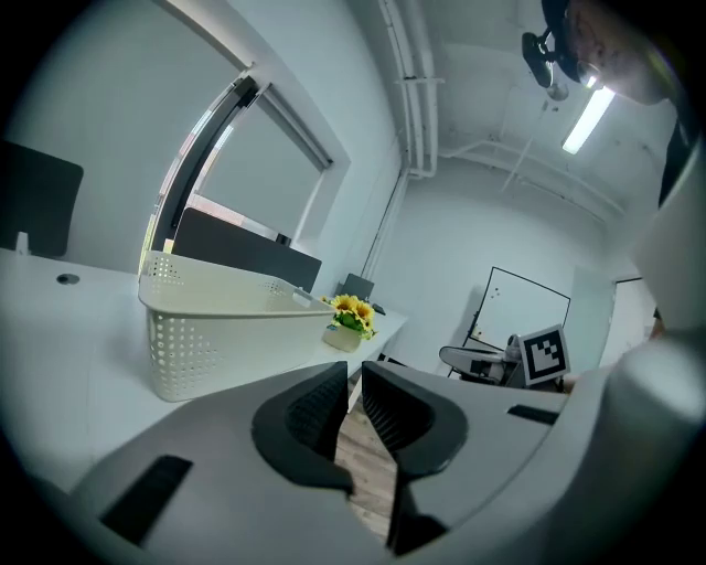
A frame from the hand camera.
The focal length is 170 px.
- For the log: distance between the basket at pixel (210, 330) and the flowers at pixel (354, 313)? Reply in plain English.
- It's about 0.383 m.
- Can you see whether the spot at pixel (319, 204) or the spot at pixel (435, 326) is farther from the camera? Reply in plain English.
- The spot at pixel (435, 326) sits farther back.
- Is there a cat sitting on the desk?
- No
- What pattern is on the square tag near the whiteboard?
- Black and white blocky squares
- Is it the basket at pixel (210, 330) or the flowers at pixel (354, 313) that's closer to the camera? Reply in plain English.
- The basket is closer.
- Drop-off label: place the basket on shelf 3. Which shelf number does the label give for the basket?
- The label says the basket goes on shelf 3.
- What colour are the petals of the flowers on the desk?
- Yellow
